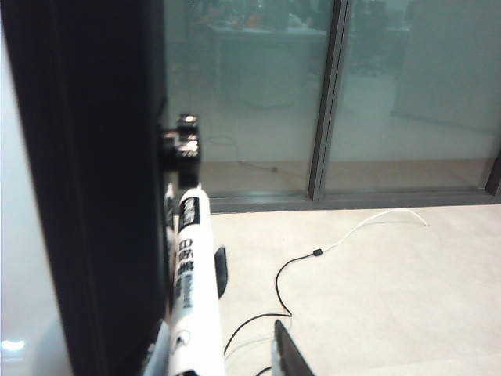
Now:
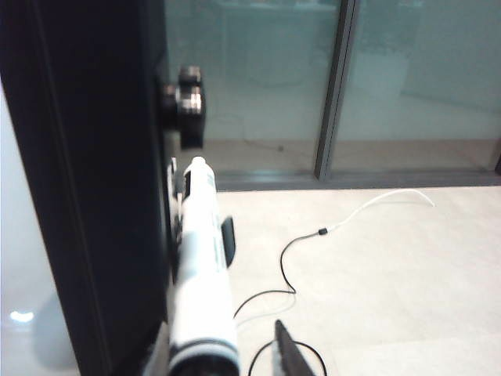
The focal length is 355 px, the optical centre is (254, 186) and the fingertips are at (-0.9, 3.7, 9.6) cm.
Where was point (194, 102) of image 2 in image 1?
[191, 147]
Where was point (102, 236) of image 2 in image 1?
[108, 263]
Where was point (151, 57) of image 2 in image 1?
[155, 110]
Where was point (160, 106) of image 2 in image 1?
[160, 150]
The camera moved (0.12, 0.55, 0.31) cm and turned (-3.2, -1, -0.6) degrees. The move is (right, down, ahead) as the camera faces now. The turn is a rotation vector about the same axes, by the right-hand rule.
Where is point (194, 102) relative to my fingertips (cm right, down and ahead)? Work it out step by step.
Match in image 1: (191, 147)
Lens distortion: small
Corrected for the turn = (191, 147) rotated by (3.2, 1, 0.6) degrees = (197, 126)
Shift in y = 126 - 102 = 24 px
Pixels from centre = 126 - 186 = -60 px
Depth = (focal length × move down - pixels from centre × move ahead) / shift = (355 × 0.55 - (-60) × 0.31) / 24 = (195.25 - (-18.6)) / 24 = 213.85 / 24 = 8.9 cm
Right of the camera = (x - centre x) × depth / focal length = (194 - 254) × 8.9 / 355 = -1.5 cm
Down from the camera = (y - centre y) × depth / focal length = (102 - 186) × 8.9 / 355 = -2.1 cm
From the fingertips = (right, down, depth) - fingertips = (-1.5, -2.1, 8.9) - (-0.9, 3.7, 9.6) = (-0.6, -5.8, -0.7) cm
If I closed now, would that point be between the fingertips? no
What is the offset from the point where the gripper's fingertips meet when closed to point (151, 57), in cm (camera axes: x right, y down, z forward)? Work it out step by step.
Match in image 1: (155, 110)
Lens distortion: small
Corrected for the turn = (155, 110) rotated by (3.2, 1, 0.6) degrees = (161, 88)
Shift in y = 88 - 57 = 31 px
Pixels from centre = 88 - 186 = -98 px
Depth = (focal length × move down - pixels from centre × move ahead) / shift = (355 × 0.55 - (-98) × 0.31) / 31 = (195.25 - (-30.38)) / 31 = 225.63 / 31 = 7.3 cm
Right of the camera = (x - centre x) × depth / focal length = (151 - 254) × 7.3 / 355 = -2.1 cm
Down from the camera = (y - centre y) × depth / focal length = (57 - 186) × 7.3 / 355 = -2.7 cm
From the fingertips = (right, down, depth) - fingertips = (-2.1, -2.7, 7.3) - (-0.9, 3.7, 9.6) = (-1.2, -6.4, -2.3) cm
If I closed now, would that point be between the fingertips? no
